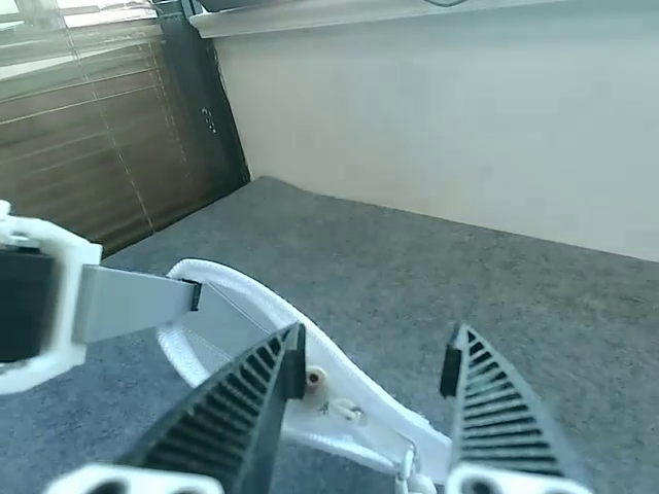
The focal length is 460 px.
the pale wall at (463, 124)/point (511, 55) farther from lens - The pale wall at (463, 124)
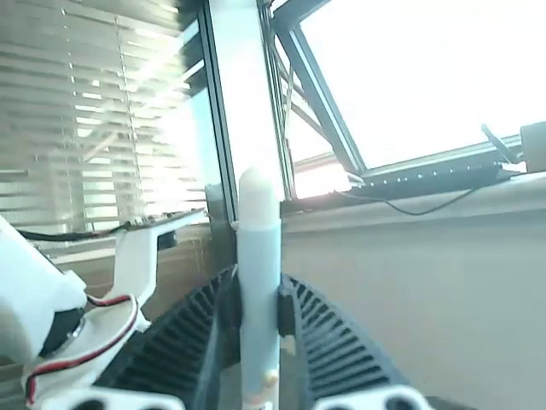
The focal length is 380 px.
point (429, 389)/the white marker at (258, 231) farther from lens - Point (429, 389)
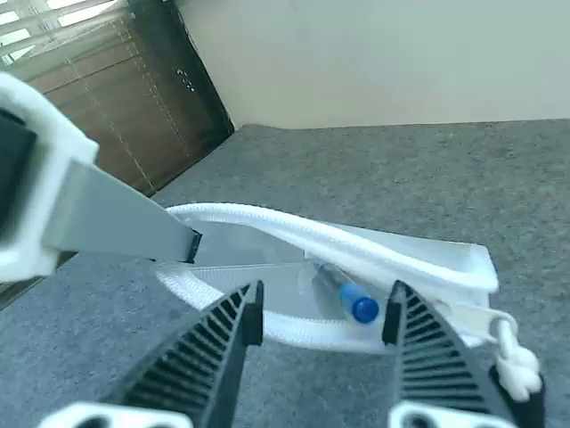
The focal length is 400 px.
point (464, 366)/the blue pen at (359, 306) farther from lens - The blue pen at (359, 306)
